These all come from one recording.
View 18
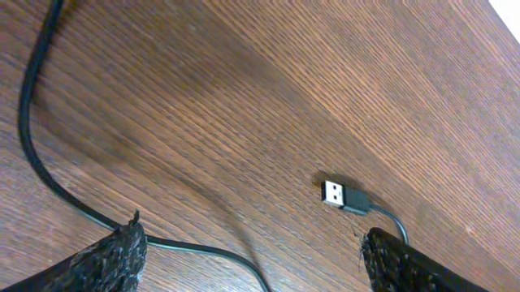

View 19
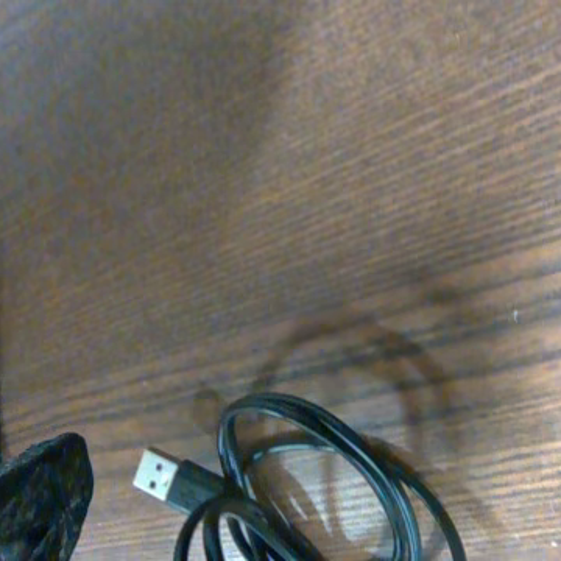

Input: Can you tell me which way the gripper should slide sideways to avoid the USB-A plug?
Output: Right.
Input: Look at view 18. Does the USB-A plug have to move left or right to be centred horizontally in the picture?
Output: Left.
